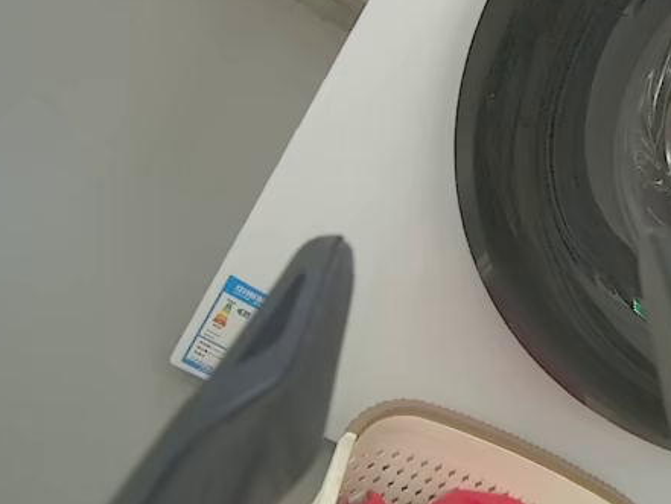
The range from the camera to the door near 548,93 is 16.7 in.
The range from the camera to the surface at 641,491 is 24.8 in.
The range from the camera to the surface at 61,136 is 31.9 in.
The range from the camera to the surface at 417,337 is 23.0 in.
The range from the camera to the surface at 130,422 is 25.3 in.
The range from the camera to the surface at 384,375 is 24.2 in.
